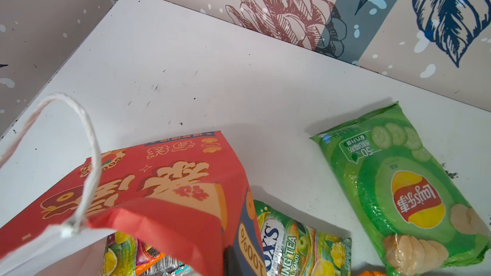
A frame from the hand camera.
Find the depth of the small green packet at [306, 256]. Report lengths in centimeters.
27 cm
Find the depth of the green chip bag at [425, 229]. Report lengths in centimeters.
27 cm
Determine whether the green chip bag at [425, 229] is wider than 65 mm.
Yes
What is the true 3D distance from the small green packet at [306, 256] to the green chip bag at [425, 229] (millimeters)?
161 mm
